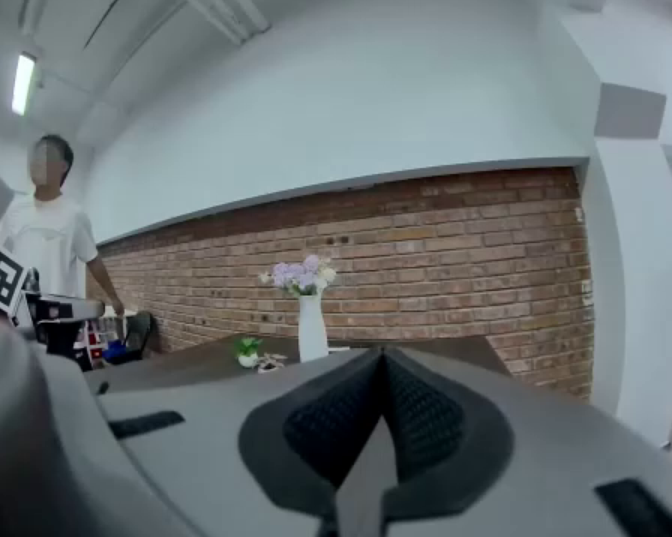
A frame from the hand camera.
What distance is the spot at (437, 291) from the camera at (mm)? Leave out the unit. 834
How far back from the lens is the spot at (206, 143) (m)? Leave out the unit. 1.227
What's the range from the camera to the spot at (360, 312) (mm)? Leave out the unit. 964
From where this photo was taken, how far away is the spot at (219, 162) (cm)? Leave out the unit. 115.6
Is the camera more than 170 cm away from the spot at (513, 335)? No
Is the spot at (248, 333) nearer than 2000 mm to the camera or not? Yes
